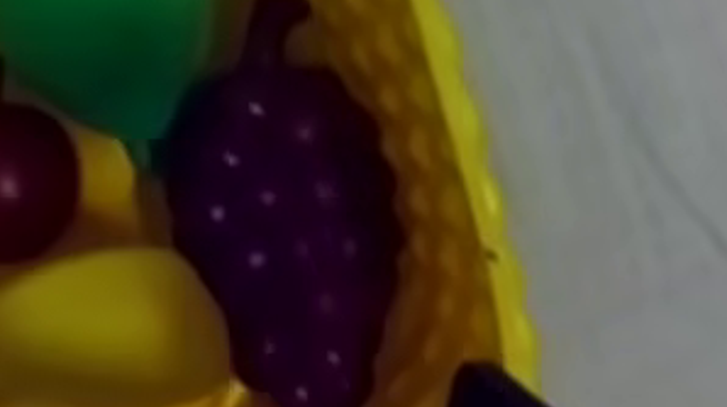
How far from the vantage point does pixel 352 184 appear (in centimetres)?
26.3

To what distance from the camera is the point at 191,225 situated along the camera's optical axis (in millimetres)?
264

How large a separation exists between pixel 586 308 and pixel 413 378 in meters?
0.101

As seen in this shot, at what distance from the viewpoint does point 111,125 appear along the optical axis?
0.920 feet

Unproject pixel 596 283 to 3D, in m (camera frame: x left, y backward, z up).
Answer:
(-0.085, -0.334, -0.030)

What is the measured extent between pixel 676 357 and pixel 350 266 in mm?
150

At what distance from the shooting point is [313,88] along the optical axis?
26.1 centimetres

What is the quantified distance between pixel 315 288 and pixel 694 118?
0.156m

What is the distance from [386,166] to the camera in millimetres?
269

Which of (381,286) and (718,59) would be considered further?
(718,59)

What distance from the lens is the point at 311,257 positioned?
10.29 inches

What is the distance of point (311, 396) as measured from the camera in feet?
0.871

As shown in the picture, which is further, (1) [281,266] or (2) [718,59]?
(2) [718,59]

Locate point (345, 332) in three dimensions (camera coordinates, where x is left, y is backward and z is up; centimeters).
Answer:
(0.5, -26.5, -3.6)

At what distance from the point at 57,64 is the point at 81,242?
6.4 cm

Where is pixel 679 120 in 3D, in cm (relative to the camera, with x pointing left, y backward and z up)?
(-11.4, -32.5, 2.7)

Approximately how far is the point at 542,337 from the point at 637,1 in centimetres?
12.3

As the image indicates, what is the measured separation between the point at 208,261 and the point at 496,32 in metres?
0.128

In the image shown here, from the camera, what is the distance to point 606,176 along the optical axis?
0.327 m

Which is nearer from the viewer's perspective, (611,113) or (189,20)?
(189,20)

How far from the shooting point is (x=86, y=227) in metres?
0.299
